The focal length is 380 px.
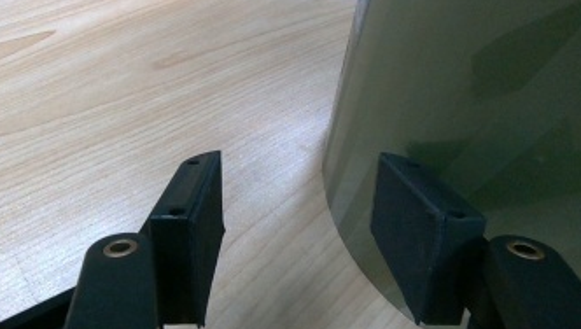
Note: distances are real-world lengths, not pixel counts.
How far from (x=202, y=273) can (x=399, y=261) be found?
46mm

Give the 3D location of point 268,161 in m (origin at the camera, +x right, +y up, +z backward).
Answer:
(-0.011, 0.001, -0.185)

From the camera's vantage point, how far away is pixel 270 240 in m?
0.17

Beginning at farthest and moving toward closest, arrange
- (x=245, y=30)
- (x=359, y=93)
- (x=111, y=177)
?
(x=245, y=30), (x=111, y=177), (x=359, y=93)

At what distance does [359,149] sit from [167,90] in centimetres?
11.8

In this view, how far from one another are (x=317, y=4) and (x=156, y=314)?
0.24 meters

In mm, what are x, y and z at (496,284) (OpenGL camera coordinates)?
(35, -21, -67)

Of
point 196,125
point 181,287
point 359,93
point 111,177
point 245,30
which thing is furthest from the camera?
point 245,30

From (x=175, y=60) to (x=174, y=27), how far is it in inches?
1.08

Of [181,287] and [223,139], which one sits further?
[223,139]

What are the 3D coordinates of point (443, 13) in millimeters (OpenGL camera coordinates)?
(30, 30, -78)

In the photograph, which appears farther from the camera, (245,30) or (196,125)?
(245,30)

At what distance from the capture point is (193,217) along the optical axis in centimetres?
7.3

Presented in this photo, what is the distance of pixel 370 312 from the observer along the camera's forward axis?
0.16 metres

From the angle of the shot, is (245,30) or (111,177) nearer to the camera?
(111,177)

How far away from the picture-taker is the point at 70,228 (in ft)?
0.51

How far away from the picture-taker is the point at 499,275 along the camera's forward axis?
0.07m

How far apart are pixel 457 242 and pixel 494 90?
0.102ft

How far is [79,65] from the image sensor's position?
0.20m

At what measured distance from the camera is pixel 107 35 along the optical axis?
212 mm

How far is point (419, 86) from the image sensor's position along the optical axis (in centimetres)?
9.0

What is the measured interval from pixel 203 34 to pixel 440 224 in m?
0.19

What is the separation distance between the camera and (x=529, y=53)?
0.07 metres
